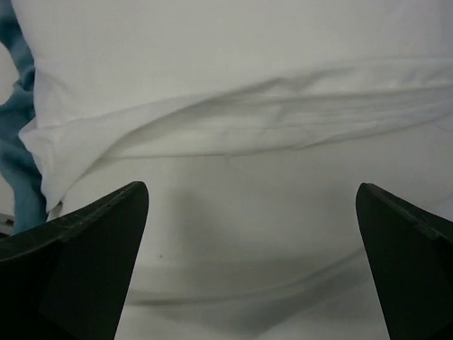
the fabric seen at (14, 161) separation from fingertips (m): 0.177
